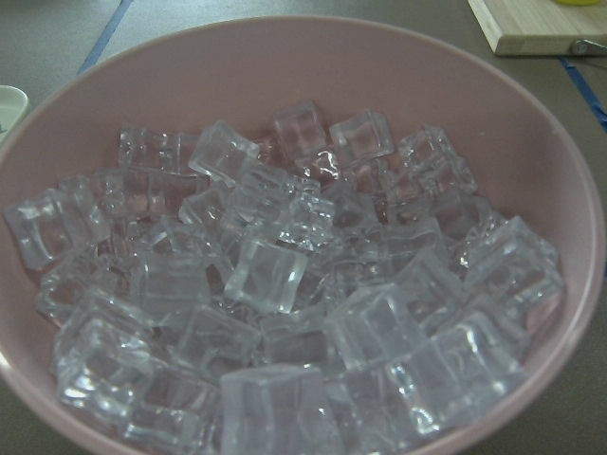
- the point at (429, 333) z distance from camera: 14.0 centimeters
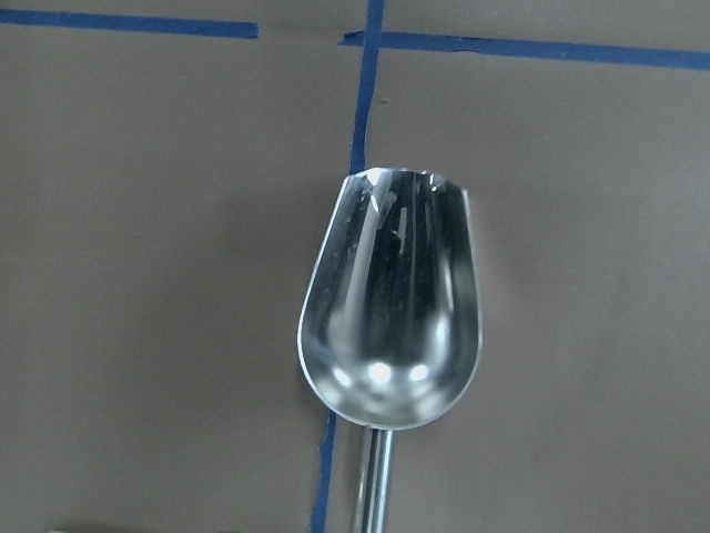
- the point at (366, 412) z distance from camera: 29.2 centimeters
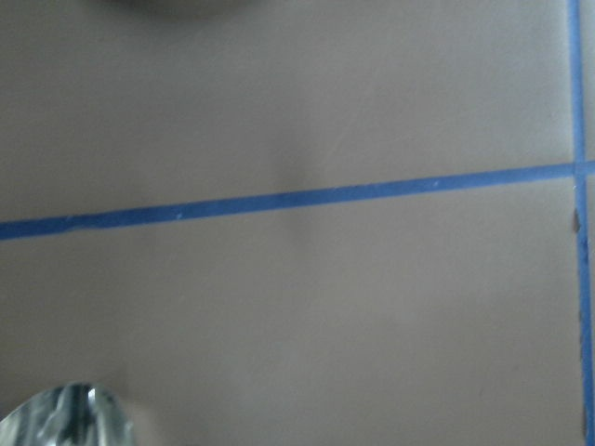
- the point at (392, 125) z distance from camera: 28.4 centimeters
